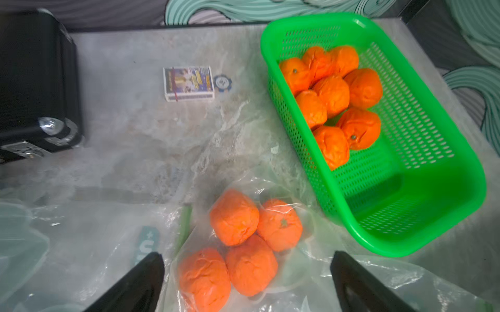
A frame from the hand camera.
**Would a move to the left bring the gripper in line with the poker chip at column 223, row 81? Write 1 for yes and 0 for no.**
1

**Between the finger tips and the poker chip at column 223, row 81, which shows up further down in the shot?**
The finger tips.

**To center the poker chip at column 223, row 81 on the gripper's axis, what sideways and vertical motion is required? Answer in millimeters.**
Left by 50 millimeters and up by 58 millimeters.

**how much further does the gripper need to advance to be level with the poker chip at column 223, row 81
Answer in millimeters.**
329 millimeters.

